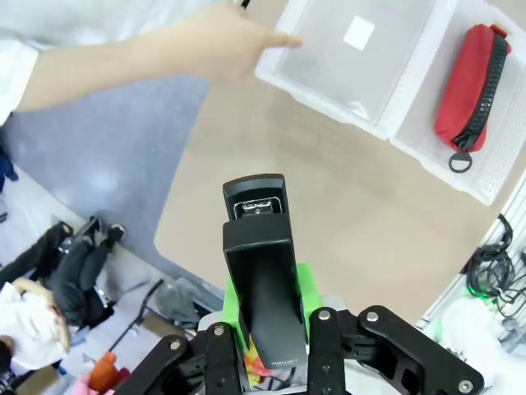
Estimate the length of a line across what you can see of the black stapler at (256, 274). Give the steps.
Actual size ≈ 2.6 cm
Edge pixels: (230, 278), (296, 268)
Apparent size = √((296 - 230)² + (278 - 268)²) = 67 px
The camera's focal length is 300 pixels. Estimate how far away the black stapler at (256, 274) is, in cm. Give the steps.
Depth = focal length × actual size / apparent size = 300 × 2.6 / 67 = 11.6 cm
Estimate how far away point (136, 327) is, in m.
1.544
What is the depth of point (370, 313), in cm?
10.0
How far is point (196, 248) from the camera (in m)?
0.544
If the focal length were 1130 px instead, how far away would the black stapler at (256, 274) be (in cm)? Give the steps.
Depth = focal length × actual size / apparent size = 1130 × 2.6 / 67 = 43.9 cm
